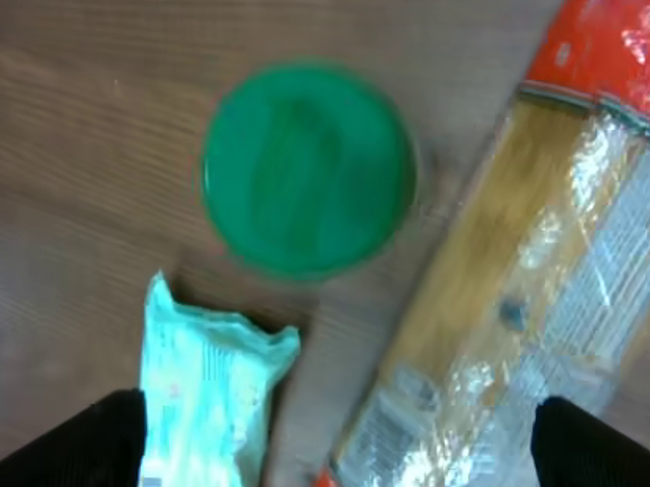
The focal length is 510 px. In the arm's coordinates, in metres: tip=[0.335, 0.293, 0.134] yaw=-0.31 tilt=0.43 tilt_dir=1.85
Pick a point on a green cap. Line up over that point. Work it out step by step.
Green cap: at (307, 163)
Where the gripper would land: (413, 296)
Offset right in the picture ≈ -0.025 m
Offset up in the picture ≈ 0.051 m
Picture right, in the arm's axes = (cos(yaw), sin(yaw)) = (cos(-0.31), sin(-0.31)) = (0.952, -0.305)
Picture up, in the arm's axes = (-sin(yaw), cos(yaw)) = (0.305, 0.952)
Move = offset right · picture right + offset up · picture up = -0.025 · (0.952, -0.305) + 0.051 · (0.305, 0.952) = (-0.008, 0.056) m
Goal = tip + move = (0.335, 0.293) + (-0.008, 0.056) = (0.327, 0.349) m
Distance to move = √((-0.008)² + 0.056²) = 0.057 m
Lined up to begin with (within 0.02 m)? 0.057 ≥ 0.02, so no
